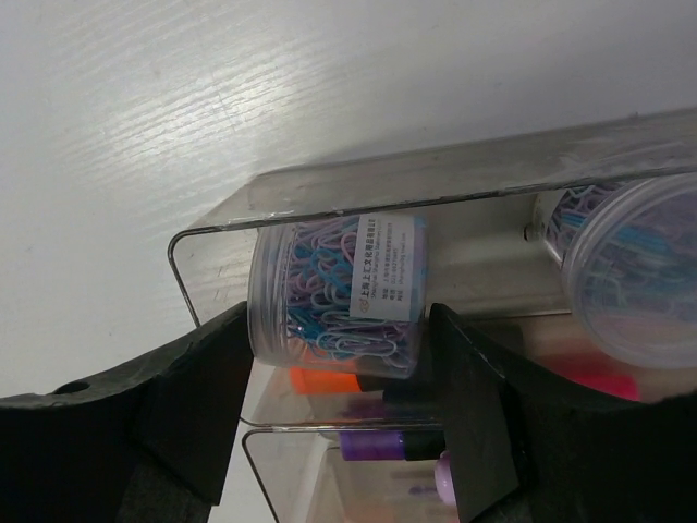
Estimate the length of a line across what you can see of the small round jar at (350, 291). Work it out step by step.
True size ~ 5.4 cm
Endpoints: (249, 282), (424, 298)
Size in pixels = sqrt((424 - 249)**2 + (298 - 282)**2) = 176 px
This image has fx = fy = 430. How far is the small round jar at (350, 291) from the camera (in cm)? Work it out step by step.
Distance = focal length * true size / size in pixels = 430 * 5.4 / 176 = 13.2 cm
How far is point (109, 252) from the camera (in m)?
0.202
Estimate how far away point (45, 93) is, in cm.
17.0
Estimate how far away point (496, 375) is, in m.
0.083
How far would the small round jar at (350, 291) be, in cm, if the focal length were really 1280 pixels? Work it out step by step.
Distance = focal length * true size / size in pixels = 1280 * 5.4 / 176 = 39.3 cm
